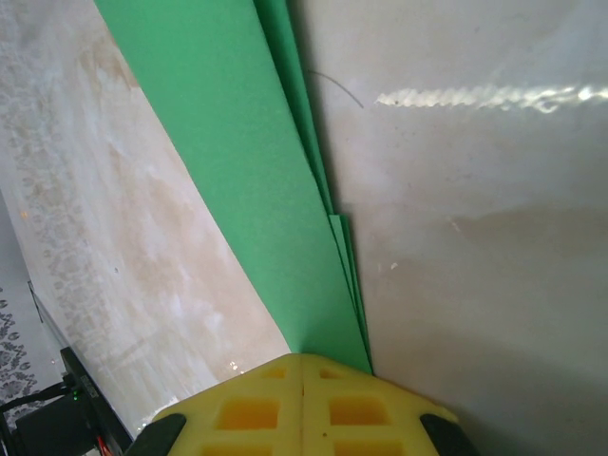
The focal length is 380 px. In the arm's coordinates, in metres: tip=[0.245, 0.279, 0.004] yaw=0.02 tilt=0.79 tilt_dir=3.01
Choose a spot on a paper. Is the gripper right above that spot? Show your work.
Paper: at (237, 171)
Where the gripper would land: (308, 372)
Offset right in the image ≈ -0.013 m
Offset up in the image ≈ 0.050 m
Image right, in the arm's axes = (cos(yaw), sin(yaw)) = (cos(0.02), sin(0.02)) = (1.000, 0.020)
Image up, in the arm's axes = (-sin(yaw), cos(yaw)) = (-0.020, 1.000)
Move = offset right × image right + offset up × image up = -0.013 × (1.000, 0.020) + 0.050 × (-0.020, 1.000) = (-0.014, 0.050) m
Goal = tip + move = (0.245, 0.279) + (-0.014, 0.050) = (0.231, 0.329) m
Distance to move = √((-0.014)² + 0.050²) = 0.052 m
Lined up (within 0.02 m)? 0.052 ≥ 0.02, so no
